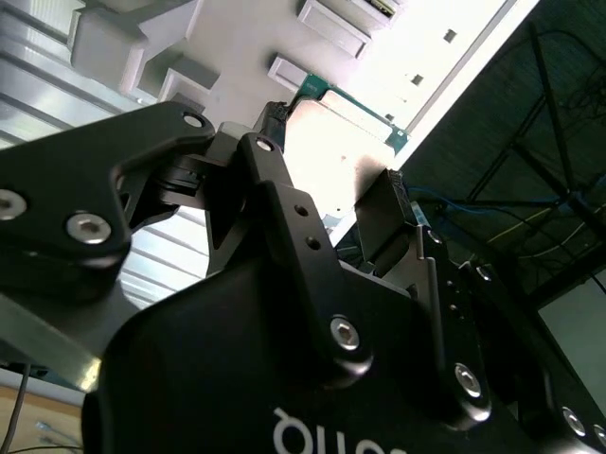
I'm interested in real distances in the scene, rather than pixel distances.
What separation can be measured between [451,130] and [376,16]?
103.6 centimetres

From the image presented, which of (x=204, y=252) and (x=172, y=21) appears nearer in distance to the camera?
(x=172, y=21)

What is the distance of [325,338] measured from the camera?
0.064 metres

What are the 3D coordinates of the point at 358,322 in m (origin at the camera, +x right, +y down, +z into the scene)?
(0.011, 0.018, 0.071)

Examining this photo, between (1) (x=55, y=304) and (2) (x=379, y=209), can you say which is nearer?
(1) (x=55, y=304)

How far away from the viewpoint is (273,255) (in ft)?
0.274

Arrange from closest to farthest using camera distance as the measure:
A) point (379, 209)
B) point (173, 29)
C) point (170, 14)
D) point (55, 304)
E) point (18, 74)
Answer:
point (55, 304)
point (379, 209)
point (170, 14)
point (173, 29)
point (18, 74)

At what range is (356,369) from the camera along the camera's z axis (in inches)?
2.50

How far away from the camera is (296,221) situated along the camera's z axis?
86 millimetres

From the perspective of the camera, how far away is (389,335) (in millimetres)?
85

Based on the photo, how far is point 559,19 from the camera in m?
1.010

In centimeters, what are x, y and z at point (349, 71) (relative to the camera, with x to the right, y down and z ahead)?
(4.0, -12.6, 30.6)

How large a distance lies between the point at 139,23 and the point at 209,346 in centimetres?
18.4

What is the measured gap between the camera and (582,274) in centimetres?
109.6

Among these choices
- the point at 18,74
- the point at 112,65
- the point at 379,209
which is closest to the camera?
the point at 379,209

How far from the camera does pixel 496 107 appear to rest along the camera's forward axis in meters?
1.148

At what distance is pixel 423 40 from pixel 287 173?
0.257m

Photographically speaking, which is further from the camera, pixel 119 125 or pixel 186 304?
pixel 119 125

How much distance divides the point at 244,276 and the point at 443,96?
30.4 cm

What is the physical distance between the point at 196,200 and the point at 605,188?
1.612 metres

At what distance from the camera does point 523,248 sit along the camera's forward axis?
1.449 metres

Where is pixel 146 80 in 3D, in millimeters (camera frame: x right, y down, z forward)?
(-131, -123, 317)

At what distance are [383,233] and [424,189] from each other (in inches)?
49.50
